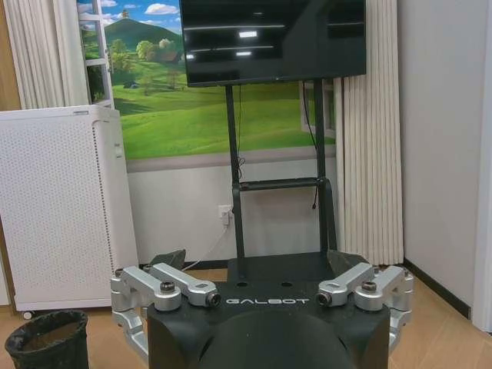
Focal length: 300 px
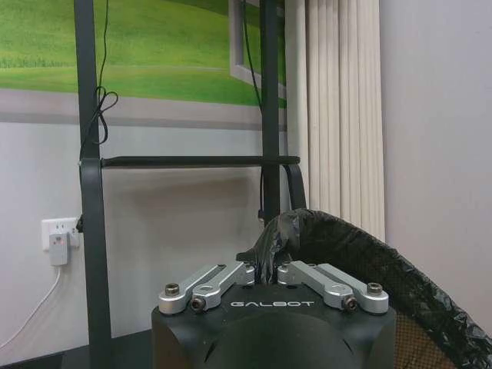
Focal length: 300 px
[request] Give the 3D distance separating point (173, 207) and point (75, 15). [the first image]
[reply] 1.28m
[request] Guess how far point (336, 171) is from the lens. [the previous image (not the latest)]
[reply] 1.80m
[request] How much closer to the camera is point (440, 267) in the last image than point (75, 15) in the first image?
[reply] 0.76m
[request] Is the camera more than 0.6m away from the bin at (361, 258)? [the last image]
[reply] no
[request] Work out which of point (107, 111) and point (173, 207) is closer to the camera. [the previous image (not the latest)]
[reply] point (107, 111)
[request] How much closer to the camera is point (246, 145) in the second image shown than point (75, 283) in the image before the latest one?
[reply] 0.47m
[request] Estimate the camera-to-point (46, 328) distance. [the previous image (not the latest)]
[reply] 1.11m
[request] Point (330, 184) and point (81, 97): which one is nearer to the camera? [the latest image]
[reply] point (81, 97)
